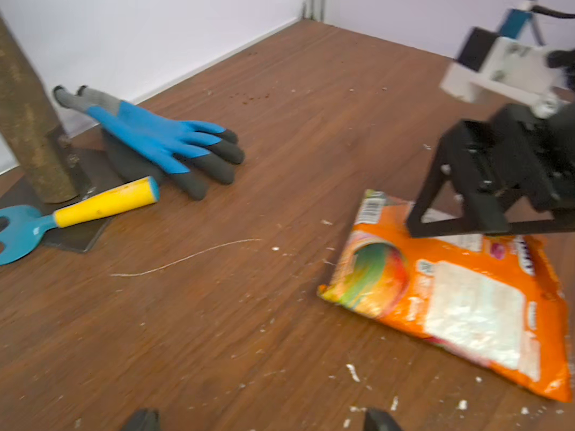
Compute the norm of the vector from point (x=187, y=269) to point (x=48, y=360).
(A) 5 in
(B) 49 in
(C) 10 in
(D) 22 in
(A) 5 in
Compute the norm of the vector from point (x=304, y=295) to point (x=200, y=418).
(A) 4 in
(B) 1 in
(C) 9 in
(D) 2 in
(A) 4 in
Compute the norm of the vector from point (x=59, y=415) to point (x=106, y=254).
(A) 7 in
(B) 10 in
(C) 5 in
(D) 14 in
(C) 5 in
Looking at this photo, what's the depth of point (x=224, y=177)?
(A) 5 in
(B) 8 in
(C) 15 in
(C) 15 in
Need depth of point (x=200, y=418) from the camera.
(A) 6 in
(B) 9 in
(B) 9 in
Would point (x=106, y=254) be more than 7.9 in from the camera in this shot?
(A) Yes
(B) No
(A) Yes
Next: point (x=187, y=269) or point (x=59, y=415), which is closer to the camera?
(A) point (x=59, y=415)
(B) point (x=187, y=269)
(A) point (x=59, y=415)
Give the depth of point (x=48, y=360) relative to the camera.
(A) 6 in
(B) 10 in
(B) 10 in
